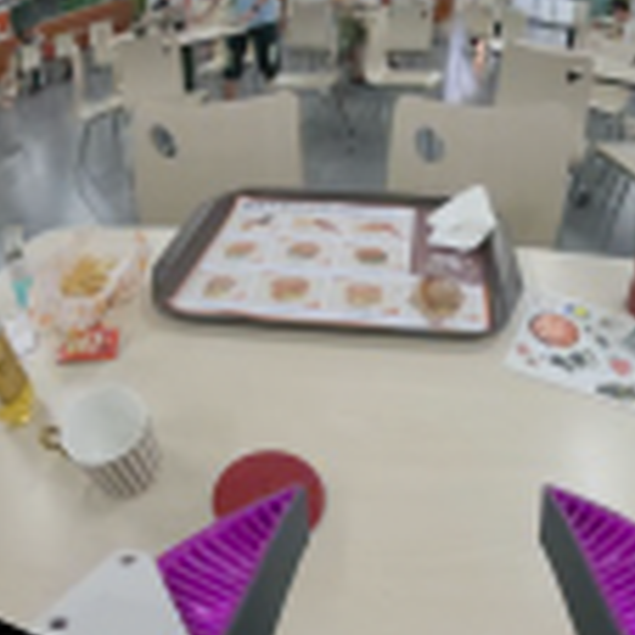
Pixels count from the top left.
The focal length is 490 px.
1. Estimate the distance between the camera and the spot at (570, 98). Report lengths in millimeters.
1453
2. So how much further back is the spot at (143, 199) than the spot at (278, 210), then in millimeters?
229
3. How much distance separates the camera from the spot at (221, 154) in millimeters?
867
4. Can you tell me which is farther away, the spot at (171, 441) or the spot at (182, 570)?
spot at (171, 441)
